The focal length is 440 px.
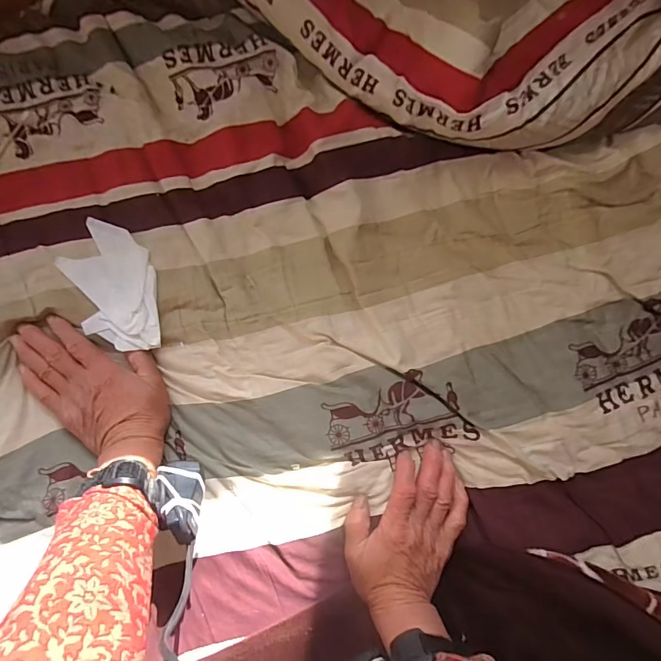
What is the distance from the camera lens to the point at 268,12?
46.0 centimetres

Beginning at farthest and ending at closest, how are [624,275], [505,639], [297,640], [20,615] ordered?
1. [624,275]
2. [505,639]
3. [297,640]
4. [20,615]

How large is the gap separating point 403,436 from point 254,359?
175 millimetres

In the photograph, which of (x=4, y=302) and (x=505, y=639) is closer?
(x=4, y=302)

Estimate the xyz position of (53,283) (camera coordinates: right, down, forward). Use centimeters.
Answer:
(-28.3, -4.8, 41.9)

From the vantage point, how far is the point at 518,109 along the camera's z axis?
0.466 m

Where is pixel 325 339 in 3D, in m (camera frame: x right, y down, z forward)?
(-0.008, 0.011, 0.454)

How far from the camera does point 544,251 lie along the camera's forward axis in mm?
521

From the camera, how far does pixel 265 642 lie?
0.396 meters

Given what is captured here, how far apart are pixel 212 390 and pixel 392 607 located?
27.6cm

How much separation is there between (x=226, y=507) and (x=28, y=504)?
0.646ft

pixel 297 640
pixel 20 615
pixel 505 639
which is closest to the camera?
pixel 20 615

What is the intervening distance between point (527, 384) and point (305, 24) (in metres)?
0.414

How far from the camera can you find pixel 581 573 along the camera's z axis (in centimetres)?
44.2

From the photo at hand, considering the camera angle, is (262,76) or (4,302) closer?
(4,302)

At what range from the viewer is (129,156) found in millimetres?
446

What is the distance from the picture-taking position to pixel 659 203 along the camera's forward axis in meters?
0.550

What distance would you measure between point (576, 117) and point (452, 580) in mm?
470

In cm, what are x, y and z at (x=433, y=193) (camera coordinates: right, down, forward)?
(10.3, -14.1, 50.7)

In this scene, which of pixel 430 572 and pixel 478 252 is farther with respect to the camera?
pixel 478 252

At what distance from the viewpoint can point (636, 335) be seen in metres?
0.520

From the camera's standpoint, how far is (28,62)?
1.406 feet

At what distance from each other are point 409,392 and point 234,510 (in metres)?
0.215
